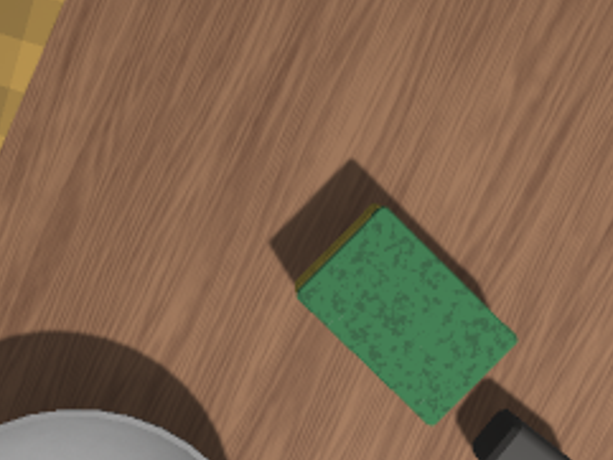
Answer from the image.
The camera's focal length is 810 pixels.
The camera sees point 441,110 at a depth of 40.8 cm.
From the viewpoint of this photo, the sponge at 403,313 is 37.8 cm away.
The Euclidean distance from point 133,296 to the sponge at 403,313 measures 13.6 cm.
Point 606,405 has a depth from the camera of 42.3 cm.
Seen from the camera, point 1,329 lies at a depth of 40.7 cm.
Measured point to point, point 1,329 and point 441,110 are 24.7 cm apart.
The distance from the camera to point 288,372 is 41.4 cm.
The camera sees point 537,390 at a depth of 42.0 cm.
